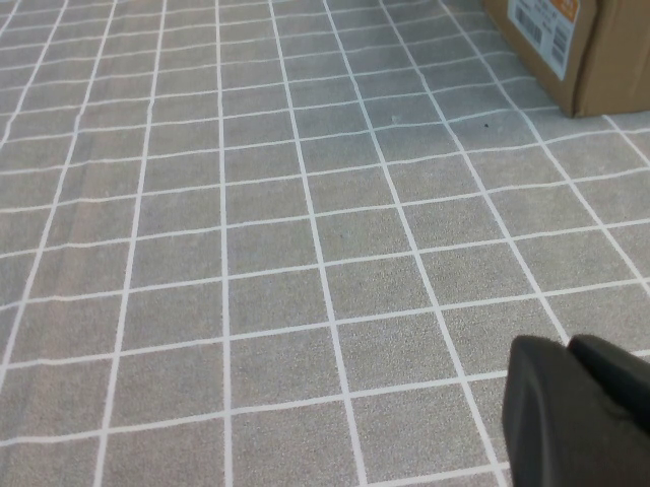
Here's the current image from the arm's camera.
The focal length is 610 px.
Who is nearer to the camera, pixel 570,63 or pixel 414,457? pixel 414,457
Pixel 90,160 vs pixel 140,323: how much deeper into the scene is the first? 0.101 m
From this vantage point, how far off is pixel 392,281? 0.294 m
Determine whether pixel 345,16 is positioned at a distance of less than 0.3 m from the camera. no
